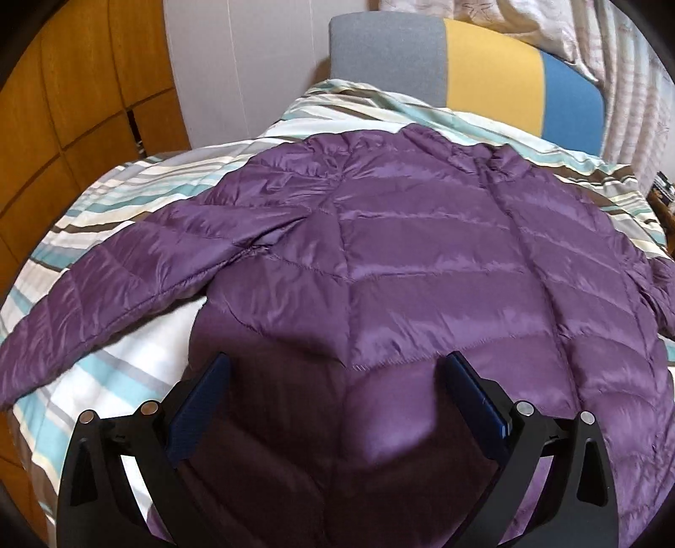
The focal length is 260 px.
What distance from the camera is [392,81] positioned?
0.63m

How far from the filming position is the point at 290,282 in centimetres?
14.1

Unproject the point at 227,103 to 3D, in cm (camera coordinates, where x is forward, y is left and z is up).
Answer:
(103.3, 57.1, 93.6)

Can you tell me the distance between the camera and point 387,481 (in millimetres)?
80

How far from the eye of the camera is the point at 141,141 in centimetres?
85.4

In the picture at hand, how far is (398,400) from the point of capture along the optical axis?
96 millimetres

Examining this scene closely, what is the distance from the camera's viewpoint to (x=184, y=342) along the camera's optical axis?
146 mm

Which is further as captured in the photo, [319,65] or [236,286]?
[319,65]

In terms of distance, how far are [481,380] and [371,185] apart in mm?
170

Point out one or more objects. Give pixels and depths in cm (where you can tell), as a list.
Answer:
- headboard (490, 72)
- striped bed cover (127, 367): 13.1 cm

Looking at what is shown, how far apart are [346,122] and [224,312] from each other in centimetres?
43.0

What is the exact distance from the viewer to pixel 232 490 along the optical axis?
0.256ft

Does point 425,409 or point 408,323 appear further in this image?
point 408,323

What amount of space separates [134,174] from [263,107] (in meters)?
0.96

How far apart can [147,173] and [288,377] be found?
450 millimetres

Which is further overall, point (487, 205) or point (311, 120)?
point (311, 120)

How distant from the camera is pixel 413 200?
0.19m

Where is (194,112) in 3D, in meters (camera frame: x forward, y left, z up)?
(1.077, 0.808, 0.961)
